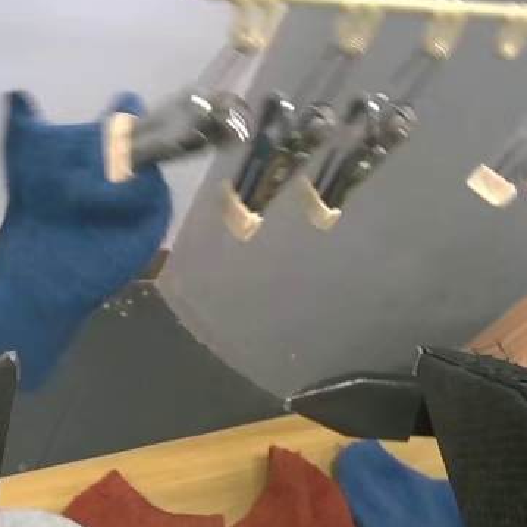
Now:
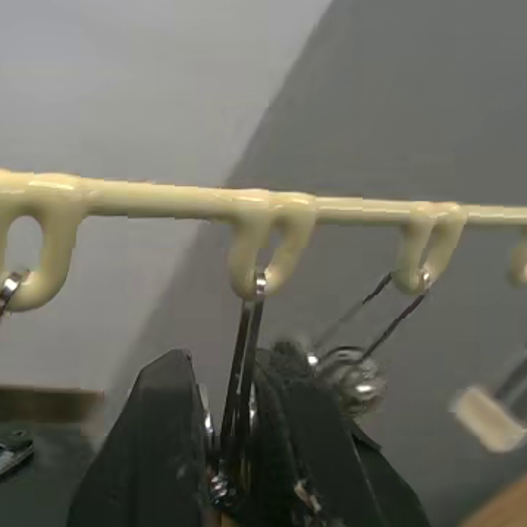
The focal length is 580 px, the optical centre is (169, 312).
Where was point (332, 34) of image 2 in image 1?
out of view
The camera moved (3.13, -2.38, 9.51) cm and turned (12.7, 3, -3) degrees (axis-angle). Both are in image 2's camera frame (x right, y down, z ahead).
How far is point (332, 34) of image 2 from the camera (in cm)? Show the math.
Match in image 1: out of view, so can't triangulate
Depth ≈ 82.8 cm
